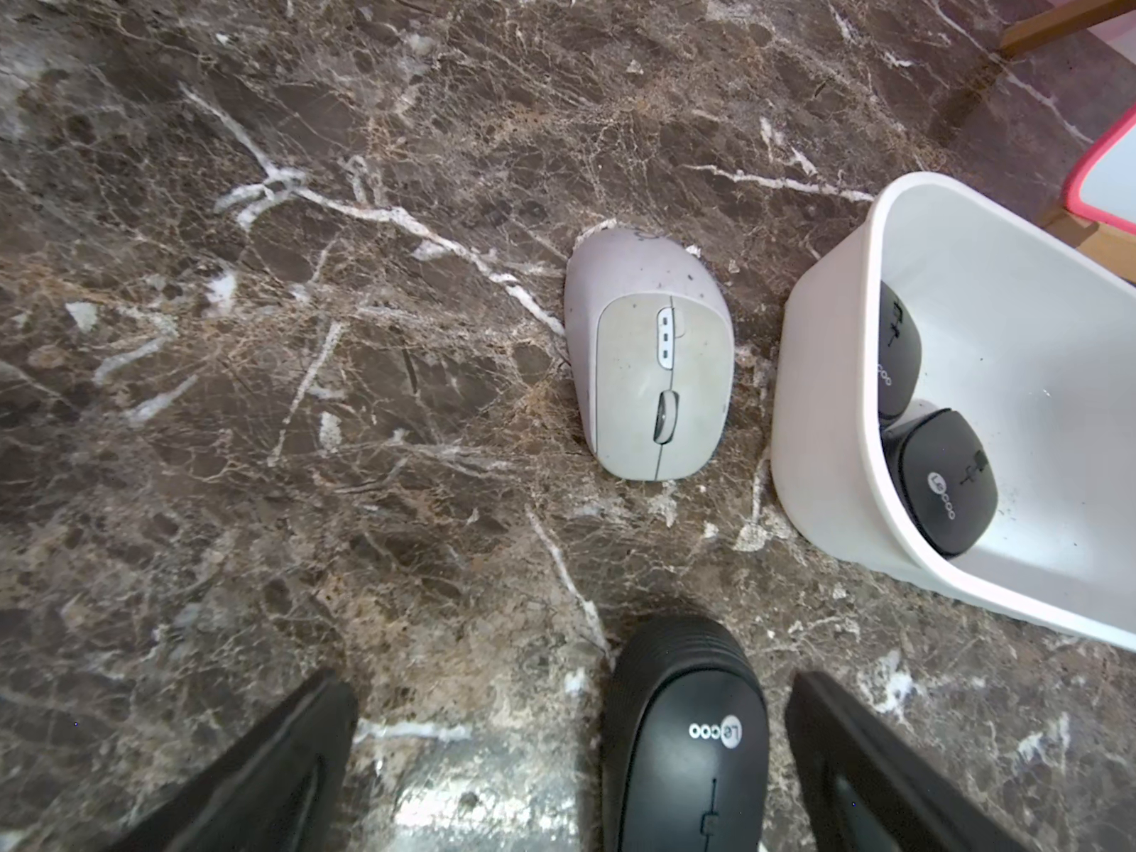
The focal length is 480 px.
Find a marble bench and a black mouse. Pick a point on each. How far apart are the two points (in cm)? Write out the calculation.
Marble bench: at (199, 370), depth ≈ 16.2 cm
Black mouse: at (686, 744), depth ≈ 15.5 cm
Gap in the image plane ≈ 20.0 cm
Depth gap = 16.2 − 15.5 = 0.7 cm
Total distance = √(gap in the image plane² + depth gap²) = √(20.0² + 0.7²) = 20.0 cm
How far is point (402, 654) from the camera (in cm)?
16.3
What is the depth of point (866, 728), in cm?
7.9
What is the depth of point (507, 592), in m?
0.177
